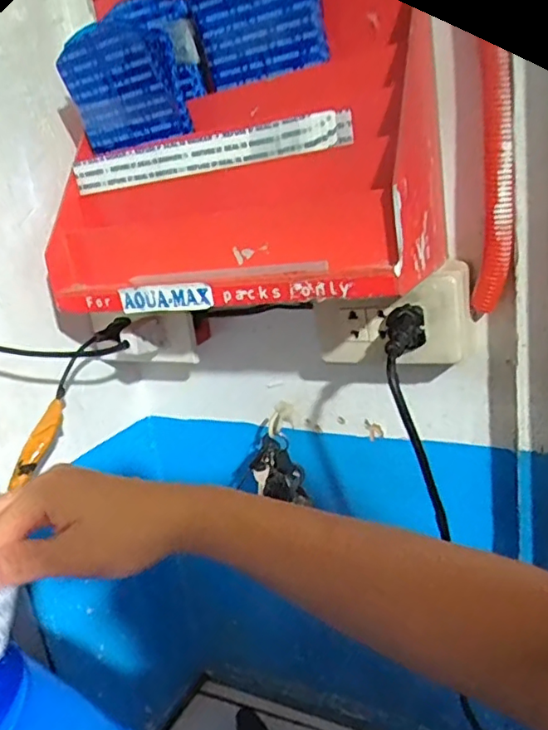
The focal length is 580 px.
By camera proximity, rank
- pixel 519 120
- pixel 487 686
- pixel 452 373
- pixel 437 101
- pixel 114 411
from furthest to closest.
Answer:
1. pixel 114 411
2. pixel 452 373
3. pixel 437 101
4. pixel 519 120
5. pixel 487 686

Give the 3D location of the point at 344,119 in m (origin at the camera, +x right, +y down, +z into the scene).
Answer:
(0.050, -0.175, 0.414)

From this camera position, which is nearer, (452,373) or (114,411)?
(452,373)

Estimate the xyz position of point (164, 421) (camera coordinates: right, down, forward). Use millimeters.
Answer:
(-127, 66, 676)

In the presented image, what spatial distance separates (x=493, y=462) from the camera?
0.509 metres

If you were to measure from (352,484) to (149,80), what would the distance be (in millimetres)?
407

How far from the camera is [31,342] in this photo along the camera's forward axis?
538 mm

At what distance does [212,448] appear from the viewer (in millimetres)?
655

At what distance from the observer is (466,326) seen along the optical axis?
453 mm

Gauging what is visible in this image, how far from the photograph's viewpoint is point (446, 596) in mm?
317

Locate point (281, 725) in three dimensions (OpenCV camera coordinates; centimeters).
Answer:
(1.0, 44.2, 71.2)

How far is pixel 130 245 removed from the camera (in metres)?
0.507

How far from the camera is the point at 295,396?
58.0 cm

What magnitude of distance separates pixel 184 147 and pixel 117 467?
0.396 meters

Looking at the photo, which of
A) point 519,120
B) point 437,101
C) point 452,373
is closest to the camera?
point 519,120

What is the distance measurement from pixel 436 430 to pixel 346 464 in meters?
0.097

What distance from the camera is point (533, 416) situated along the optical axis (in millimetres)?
454

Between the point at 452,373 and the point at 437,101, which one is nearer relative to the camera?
the point at 437,101

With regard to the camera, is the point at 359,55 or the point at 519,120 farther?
the point at 359,55

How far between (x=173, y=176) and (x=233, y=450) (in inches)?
11.89

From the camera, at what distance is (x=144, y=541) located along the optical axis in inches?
12.47

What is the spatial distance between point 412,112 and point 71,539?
0.369 meters

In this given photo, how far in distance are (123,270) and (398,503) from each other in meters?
0.338
